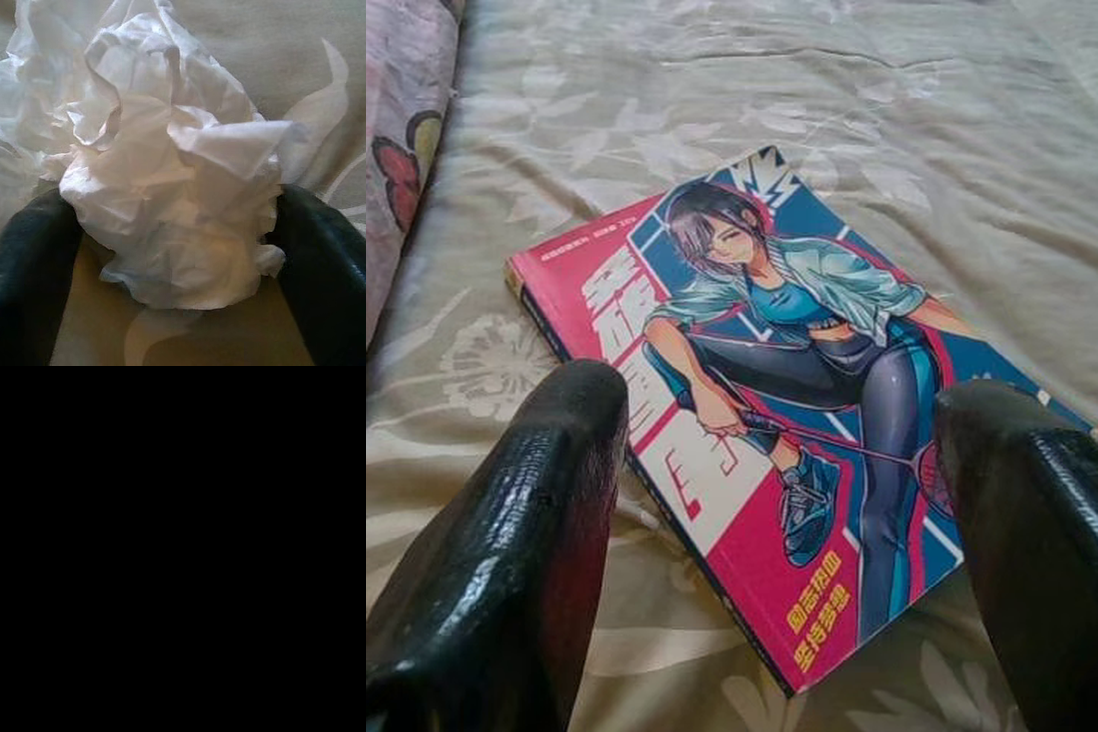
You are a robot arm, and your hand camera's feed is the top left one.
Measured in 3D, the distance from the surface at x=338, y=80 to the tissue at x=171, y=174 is 73 mm.
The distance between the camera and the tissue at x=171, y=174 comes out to 79 mm.
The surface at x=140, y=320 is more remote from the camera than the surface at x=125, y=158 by 20 mm.
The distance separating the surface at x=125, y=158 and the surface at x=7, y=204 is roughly 40 mm.
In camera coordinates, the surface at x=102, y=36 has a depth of 77 mm.
